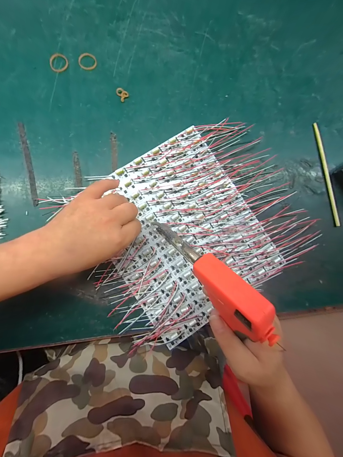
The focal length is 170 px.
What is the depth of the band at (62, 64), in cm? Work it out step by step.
Endpoints: (58, 53), (58, 73)
Actual size ≈ 3.4 cm
Apparent size = 73 - 53 = 20 px
Depth = focal length · actual size / apparent size = 170 · 3.4 / 20 = 28.9 cm
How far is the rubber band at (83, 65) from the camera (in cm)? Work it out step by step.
Endpoints: (77, 61), (97, 61)
Actual size ≈ 3.3 cm
Apparent size = 97 - 77 = 20 px
Depth = focal length · actual size / apparent size = 170 · 3.3 / 20 = 28.1 cm
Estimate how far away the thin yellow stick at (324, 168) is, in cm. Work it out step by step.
Endpoints: (314, 122), (338, 227)
Actual size ≈ 19.5 cm
Apparent size = √((338 - 314)² + (227 - 122)²) = 108 px
Depth = focal length · actual size / apparent size = 170 · 19.5 / 108 = 30.7 cm
